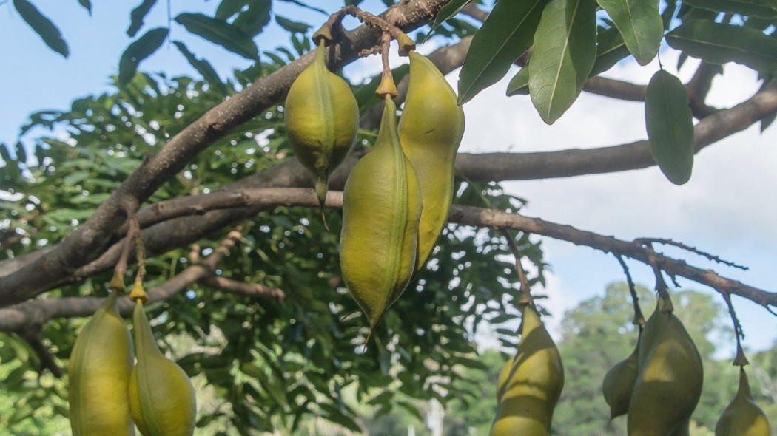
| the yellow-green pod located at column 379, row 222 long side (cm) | 14 |
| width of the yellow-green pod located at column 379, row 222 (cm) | 5 |
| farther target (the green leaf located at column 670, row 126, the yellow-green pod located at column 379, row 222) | green leaf |
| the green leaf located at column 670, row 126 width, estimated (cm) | 3 |
